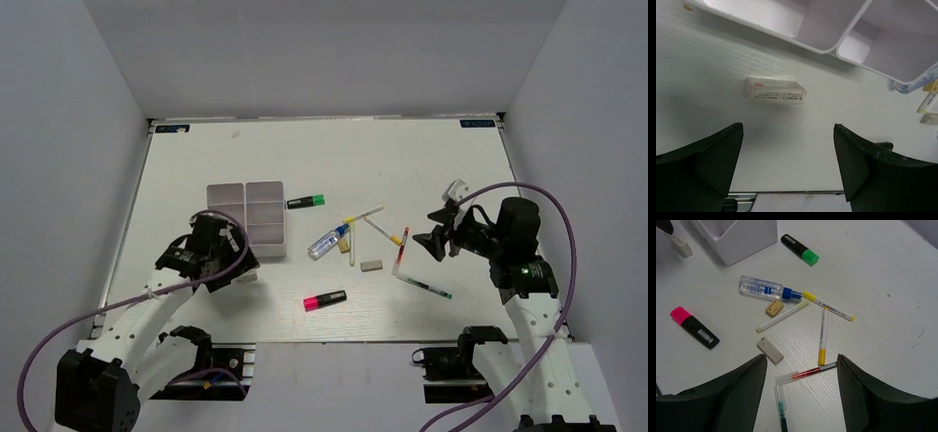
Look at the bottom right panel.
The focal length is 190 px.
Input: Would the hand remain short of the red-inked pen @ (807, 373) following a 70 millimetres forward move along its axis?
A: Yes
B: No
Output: A
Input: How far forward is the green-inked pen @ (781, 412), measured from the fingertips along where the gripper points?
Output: 21 millimetres
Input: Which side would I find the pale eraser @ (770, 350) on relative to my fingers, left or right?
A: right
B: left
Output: B
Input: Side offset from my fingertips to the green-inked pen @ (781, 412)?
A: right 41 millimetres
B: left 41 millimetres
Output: B
